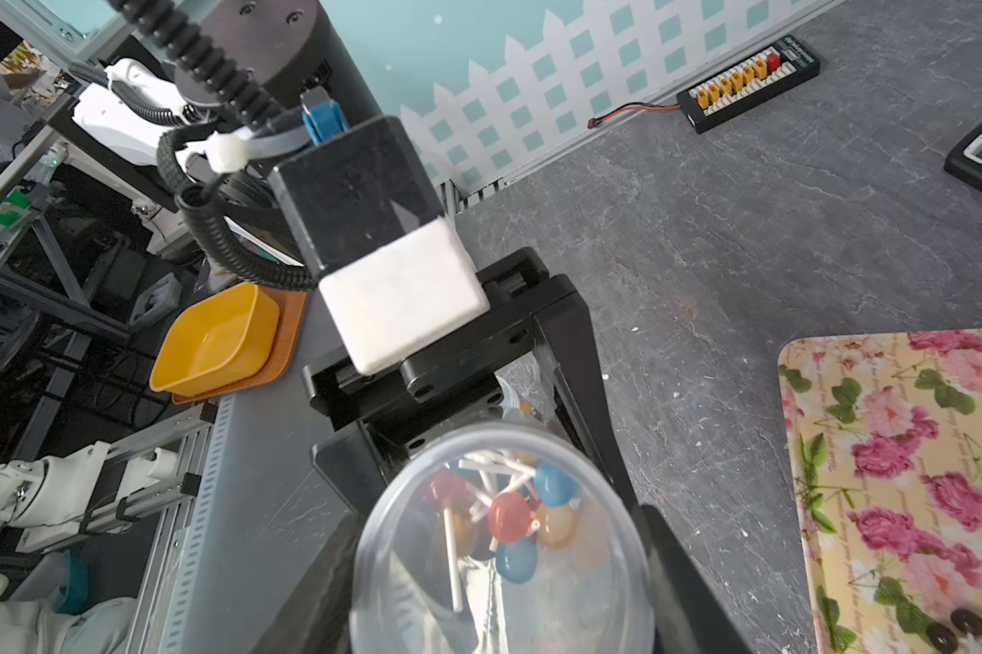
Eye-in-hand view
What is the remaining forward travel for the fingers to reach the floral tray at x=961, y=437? 0.170 meters
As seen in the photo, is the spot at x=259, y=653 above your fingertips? No
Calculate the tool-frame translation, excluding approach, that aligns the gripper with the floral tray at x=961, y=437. Right by 0.321 meters, then down by 0.126 meters
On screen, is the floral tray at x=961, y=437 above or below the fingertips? Above
